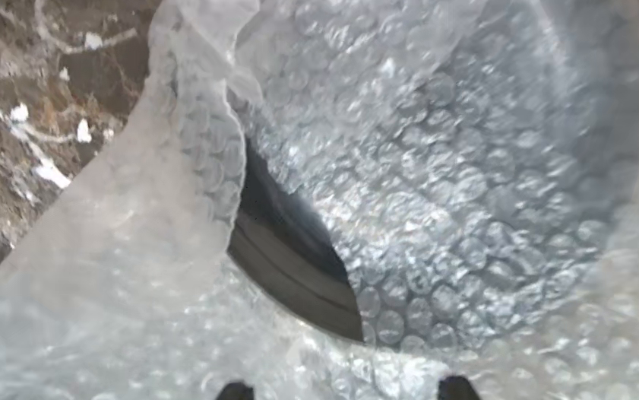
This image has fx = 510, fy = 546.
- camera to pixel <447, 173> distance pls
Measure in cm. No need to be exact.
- 16 cm
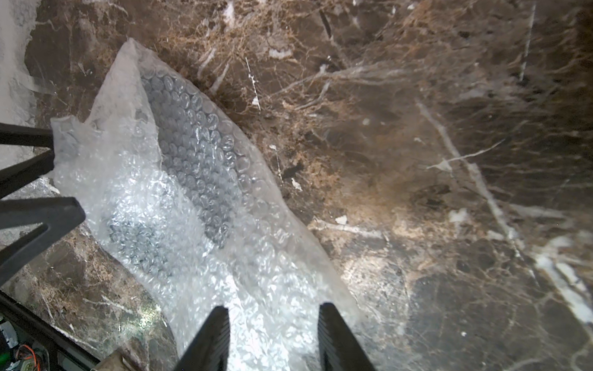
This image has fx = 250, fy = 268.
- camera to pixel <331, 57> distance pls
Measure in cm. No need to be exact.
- 15 cm
